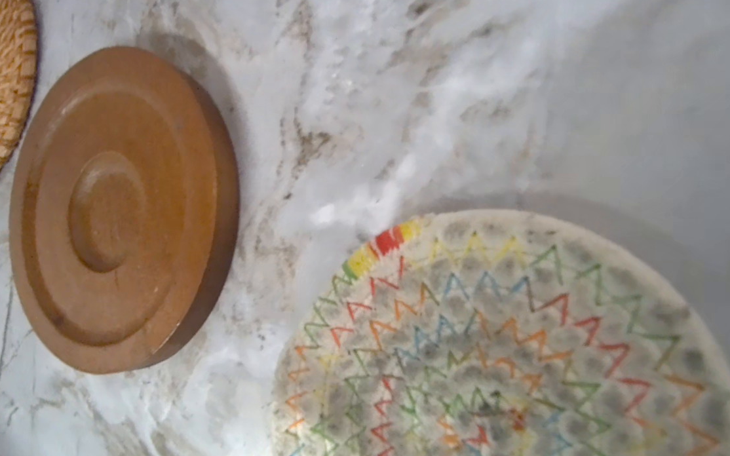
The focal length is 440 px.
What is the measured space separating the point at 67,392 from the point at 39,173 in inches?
3.29

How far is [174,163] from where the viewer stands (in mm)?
144

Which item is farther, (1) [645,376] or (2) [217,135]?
(2) [217,135]

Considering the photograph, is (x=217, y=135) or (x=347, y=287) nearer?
(x=347, y=287)

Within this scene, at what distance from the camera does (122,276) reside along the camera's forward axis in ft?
0.491

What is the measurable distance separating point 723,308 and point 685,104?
0.041m

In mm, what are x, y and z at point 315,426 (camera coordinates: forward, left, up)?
(113, 13, -50)

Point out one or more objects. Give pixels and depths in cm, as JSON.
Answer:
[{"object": "beige mat", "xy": [508, 435], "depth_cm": 9.8}]

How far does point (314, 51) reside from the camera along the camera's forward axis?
0.459 ft

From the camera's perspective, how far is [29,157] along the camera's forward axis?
173 millimetres

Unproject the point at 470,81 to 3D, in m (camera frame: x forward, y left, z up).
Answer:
(0.120, -0.027, 0.035)

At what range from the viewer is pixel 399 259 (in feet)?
0.361

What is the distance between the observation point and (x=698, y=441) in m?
0.083

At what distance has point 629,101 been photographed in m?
0.106

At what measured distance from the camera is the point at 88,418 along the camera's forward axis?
0.161 m

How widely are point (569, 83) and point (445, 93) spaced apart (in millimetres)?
29

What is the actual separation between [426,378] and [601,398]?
37 mm

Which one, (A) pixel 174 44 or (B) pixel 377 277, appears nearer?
(B) pixel 377 277
